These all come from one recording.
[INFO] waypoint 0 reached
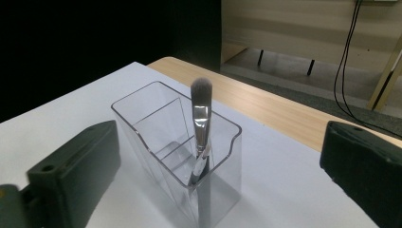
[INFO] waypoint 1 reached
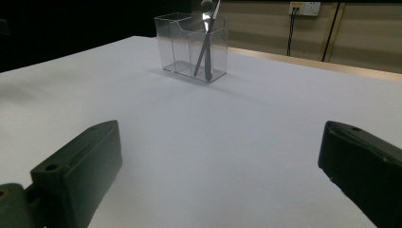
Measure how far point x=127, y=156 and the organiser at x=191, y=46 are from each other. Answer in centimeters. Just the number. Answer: 21.1
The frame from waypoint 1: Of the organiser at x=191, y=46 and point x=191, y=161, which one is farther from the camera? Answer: organiser at x=191, y=46
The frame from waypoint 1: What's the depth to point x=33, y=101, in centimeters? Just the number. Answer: 34.6
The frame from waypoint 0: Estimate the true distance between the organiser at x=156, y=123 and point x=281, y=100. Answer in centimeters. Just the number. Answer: 25.3
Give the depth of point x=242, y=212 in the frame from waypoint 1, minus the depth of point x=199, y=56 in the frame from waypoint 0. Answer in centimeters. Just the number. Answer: -106.3
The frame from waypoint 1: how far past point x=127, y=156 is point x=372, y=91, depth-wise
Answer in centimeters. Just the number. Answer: 8.5
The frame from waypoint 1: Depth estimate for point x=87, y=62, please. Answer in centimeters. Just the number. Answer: 49.4
